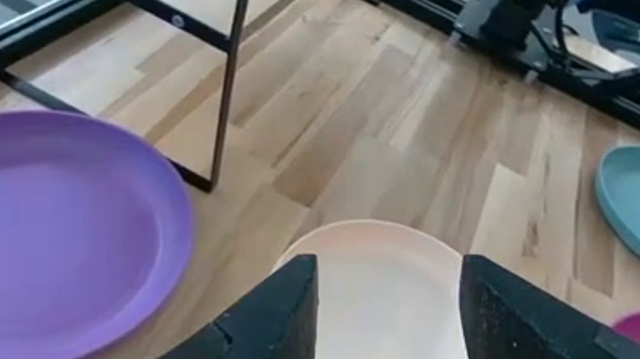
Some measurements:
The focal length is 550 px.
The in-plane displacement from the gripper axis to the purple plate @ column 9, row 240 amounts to 0.227m to the left and 0.096m down.
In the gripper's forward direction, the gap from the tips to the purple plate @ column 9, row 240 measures 0.216m.
